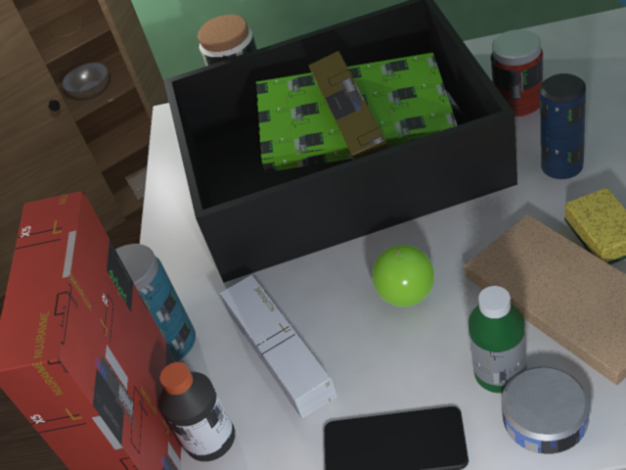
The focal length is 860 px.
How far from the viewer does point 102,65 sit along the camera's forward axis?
223.4 cm

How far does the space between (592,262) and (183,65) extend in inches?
33.15

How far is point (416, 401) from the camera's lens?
0.928 metres

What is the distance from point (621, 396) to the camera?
2.901ft

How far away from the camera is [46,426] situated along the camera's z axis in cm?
73.2

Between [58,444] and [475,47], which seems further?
[475,47]

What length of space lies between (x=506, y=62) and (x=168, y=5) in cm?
60.1

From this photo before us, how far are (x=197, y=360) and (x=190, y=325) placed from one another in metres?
0.043

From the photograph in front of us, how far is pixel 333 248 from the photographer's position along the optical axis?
1105 mm

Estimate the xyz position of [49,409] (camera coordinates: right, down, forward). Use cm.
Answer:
(-21.8, 14.5, 71.5)

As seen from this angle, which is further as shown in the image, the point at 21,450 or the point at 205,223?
the point at 21,450

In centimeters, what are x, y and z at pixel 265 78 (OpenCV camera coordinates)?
(-6.9, -22.7, 125.6)

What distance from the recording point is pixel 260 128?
3.661 ft

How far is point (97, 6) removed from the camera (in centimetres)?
217.4

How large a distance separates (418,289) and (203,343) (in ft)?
0.880

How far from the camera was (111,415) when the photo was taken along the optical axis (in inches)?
29.78

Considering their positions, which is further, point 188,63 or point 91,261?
point 188,63
